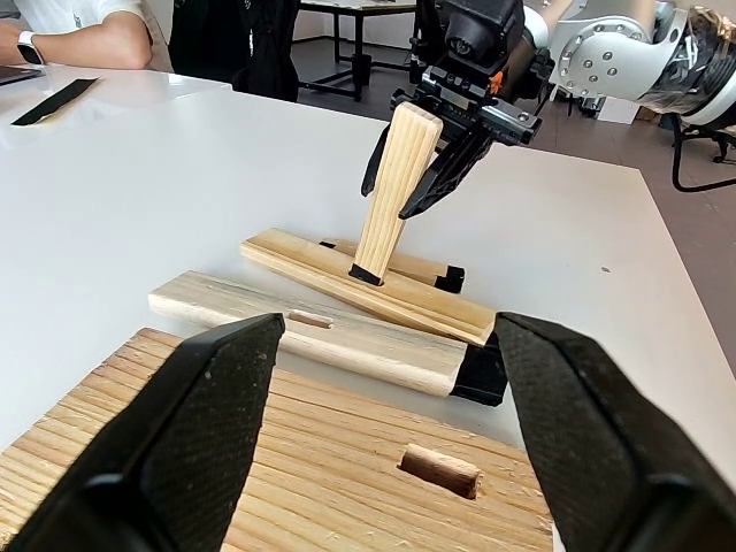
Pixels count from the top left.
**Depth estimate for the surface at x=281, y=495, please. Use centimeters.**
It's about 14.7cm away.

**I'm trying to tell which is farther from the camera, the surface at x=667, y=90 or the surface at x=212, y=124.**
the surface at x=212, y=124

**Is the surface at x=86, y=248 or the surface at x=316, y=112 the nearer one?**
The closer one is the surface at x=86, y=248.

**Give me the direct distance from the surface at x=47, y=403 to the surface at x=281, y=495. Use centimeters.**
Estimated: 15.4cm.

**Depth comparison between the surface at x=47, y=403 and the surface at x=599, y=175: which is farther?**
The surface at x=599, y=175 lies farther out.

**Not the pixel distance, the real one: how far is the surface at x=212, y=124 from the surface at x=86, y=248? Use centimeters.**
roughly 32.9cm

